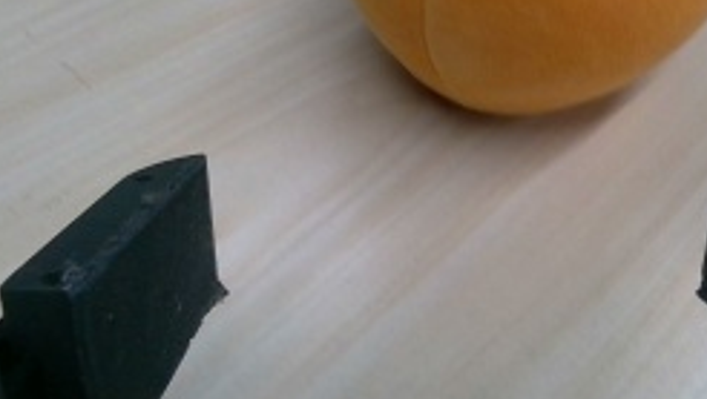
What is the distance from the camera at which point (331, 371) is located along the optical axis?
6.18 inches

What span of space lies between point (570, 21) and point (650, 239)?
7.1 cm

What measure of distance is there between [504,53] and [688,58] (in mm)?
113

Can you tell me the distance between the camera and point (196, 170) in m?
0.092

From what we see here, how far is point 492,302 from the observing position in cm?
16.7

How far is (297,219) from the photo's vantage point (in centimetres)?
18.5

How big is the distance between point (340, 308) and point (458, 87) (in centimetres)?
7.1

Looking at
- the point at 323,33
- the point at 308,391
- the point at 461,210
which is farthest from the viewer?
the point at 323,33

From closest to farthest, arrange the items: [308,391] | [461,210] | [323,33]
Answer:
[308,391], [461,210], [323,33]

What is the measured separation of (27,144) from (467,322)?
0.147 m

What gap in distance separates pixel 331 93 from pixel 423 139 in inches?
1.49

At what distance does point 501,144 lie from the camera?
0.661 ft

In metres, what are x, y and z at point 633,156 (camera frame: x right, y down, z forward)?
(0.092, -0.014, 0.198)

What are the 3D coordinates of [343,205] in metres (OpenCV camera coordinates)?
(-0.003, 0.001, 0.188)

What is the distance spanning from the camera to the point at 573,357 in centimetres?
15.7

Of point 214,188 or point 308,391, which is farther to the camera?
point 214,188

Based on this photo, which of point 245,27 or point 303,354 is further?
point 245,27

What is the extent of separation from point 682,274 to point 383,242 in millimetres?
85

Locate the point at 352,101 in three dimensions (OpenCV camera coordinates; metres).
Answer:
(0.000, -0.034, 0.215)

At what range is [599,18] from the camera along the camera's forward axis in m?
0.151

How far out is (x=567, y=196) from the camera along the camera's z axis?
18.8 cm

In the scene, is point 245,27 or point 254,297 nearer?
point 254,297

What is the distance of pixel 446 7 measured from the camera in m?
0.155
